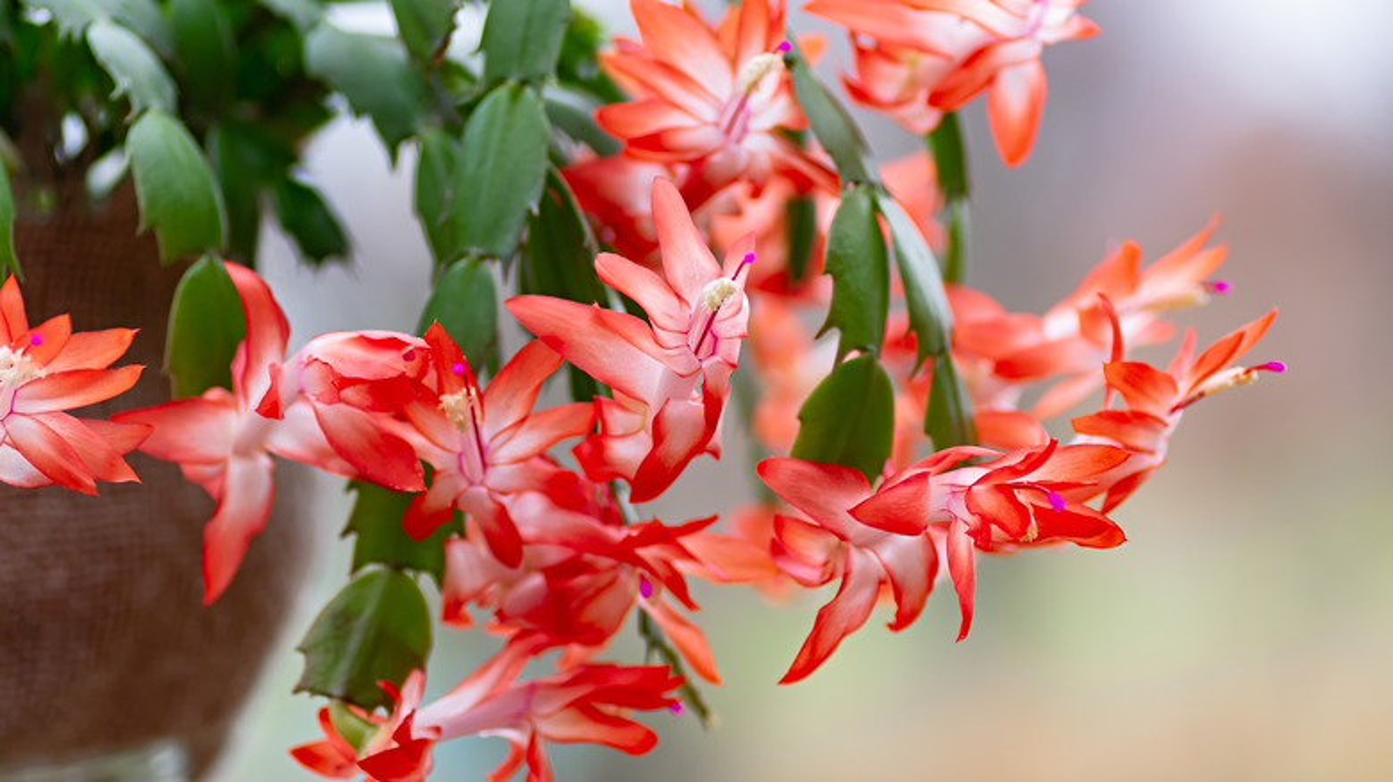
Tell me the actual length of the curved petal seen at 236,520.
Answer:
0.036 m
Set the gripper width for the curved petal seen at 236,520: how wide is it?
Answer:
0.011 m
Width across the green leaf segment seen at 367,640, please.
Answer:
0.024 m
How wide is the coral pink flower seen at 277,425, so I know how far to open the claw?
Answer:
0.055 m
